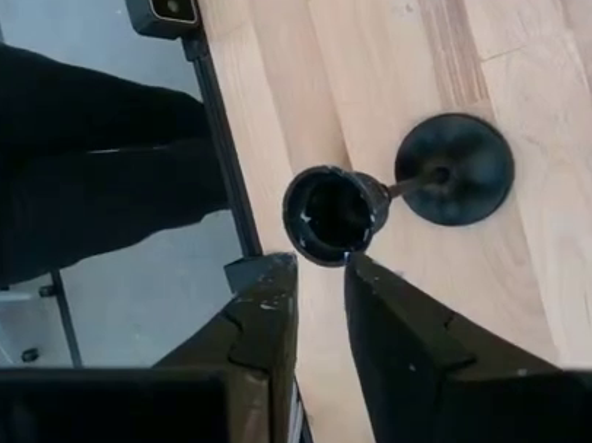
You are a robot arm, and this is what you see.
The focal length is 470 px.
- distance, fingertips to the candle holder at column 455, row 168 (metres): 0.199
